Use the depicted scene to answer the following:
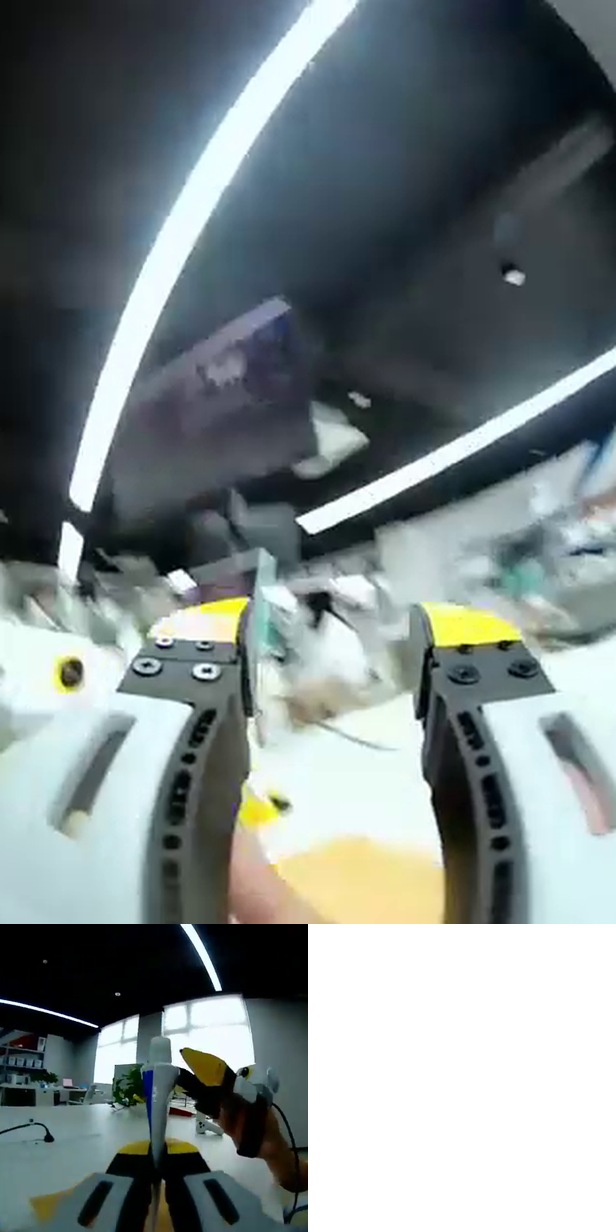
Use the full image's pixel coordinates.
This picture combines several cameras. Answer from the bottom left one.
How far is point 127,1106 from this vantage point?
1.194 m

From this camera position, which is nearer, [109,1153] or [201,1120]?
[109,1153]

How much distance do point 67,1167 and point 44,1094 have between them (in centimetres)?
262.0

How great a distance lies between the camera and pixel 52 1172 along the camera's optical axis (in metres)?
0.193

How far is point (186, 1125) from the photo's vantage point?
721 mm

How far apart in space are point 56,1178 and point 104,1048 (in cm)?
402.7

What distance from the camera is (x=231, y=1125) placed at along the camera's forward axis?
17.5cm

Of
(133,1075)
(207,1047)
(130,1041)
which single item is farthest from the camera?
(130,1041)

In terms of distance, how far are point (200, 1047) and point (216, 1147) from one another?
7.289 feet

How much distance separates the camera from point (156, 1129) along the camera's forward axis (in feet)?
0.281

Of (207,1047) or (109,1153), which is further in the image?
(207,1047)

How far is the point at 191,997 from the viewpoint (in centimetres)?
246.0

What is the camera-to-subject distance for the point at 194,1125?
2.364 feet

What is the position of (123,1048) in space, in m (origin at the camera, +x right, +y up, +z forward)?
(-0.775, 0.727, 3.454)

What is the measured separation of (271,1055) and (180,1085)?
233.3 centimetres

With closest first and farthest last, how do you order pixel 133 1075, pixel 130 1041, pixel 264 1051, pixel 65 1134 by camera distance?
pixel 65 1134 < pixel 133 1075 < pixel 264 1051 < pixel 130 1041

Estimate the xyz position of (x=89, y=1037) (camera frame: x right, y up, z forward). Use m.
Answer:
(-2.251, 1.439, 4.439)

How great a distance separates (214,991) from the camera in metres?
2.192

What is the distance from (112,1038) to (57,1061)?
2.354m

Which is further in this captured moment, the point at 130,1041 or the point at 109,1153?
the point at 130,1041

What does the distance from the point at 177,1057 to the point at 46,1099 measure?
8.705ft

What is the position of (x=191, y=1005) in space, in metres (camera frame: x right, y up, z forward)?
(0.746, 1.450, 2.525)

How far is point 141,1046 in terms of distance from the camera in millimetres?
3071
